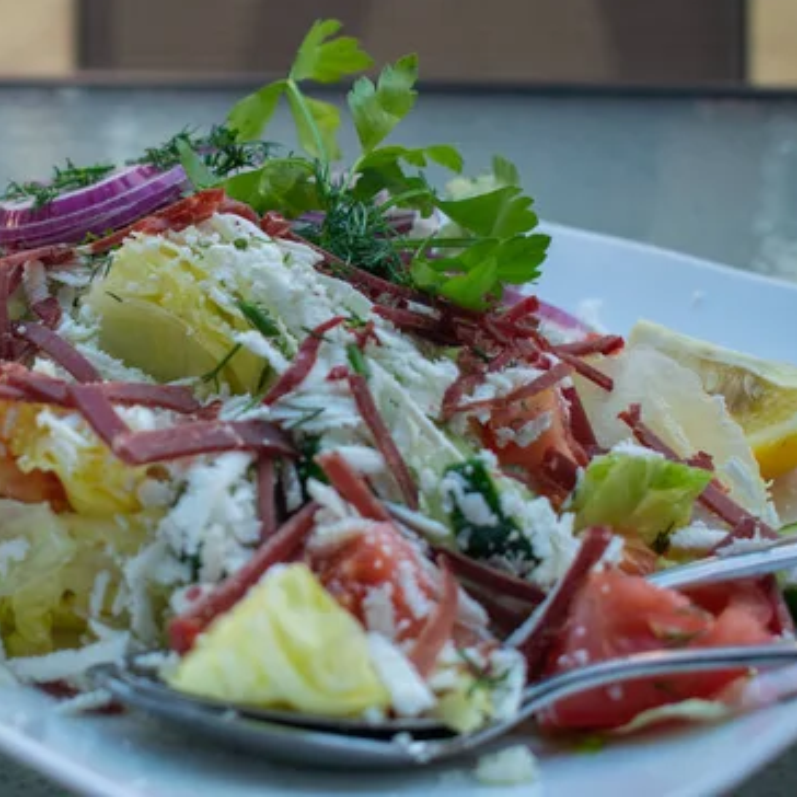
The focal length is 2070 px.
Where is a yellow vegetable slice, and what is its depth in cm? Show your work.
Position in the image: (285, 651)
Opposite edges: (195, 644), (371, 657)
Size in the image = √((371 - 195)² + (657 - 644)²) = 176 px
Actual size ≈ 3.3 cm
Distance = focal length · actual size / size in the image = 2070 · 3.3 / 176 = 38.8 cm
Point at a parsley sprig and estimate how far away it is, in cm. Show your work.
Position in the image: (386, 182)
Opposite edges: (259, 90), (530, 279)
Size in the image = √((530 - 259)² + (279 - 90)²) = 330 px
Actual size ≈ 8.7 cm
Distance = focal length · actual size / size in the image = 2070 · 8.7 / 330 = 54.6 cm
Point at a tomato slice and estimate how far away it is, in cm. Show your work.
Position in the image: (644, 629)
Opposite edges: (546, 673), (769, 611)
Size in the image = √((769 - 546)² + (673 - 611)²) = 231 px
Actual size ≈ 4.6 cm
Distance = focal length · actual size / size in the image = 2070 · 4.6 / 231 = 41.2 cm
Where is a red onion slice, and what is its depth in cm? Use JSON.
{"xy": [93, 213], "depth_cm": 53.6}
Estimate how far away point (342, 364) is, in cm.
45.4
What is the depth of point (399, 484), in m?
0.44
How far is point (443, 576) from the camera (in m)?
0.41
